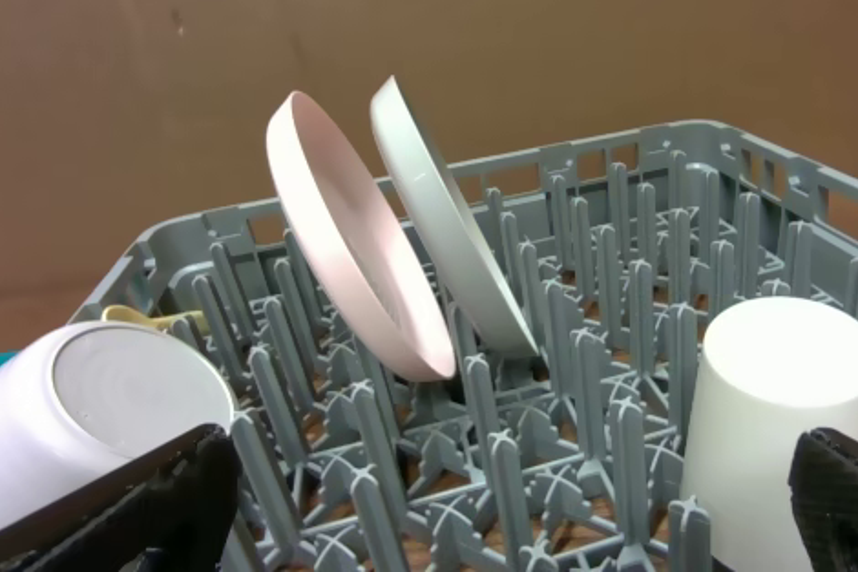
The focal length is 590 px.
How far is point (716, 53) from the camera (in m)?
0.58
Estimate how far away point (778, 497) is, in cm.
19.9
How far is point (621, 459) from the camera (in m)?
0.24
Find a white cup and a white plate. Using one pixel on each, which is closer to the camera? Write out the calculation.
White cup: at (793, 360), depth ≈ 19.6 cm
White plate: at (422, 180), depth ≈ 27.0 cm
Depths: 19.6 < 27.0
Closer: white cup
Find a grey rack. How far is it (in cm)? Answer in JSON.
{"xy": [448, 428], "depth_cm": 33.4}
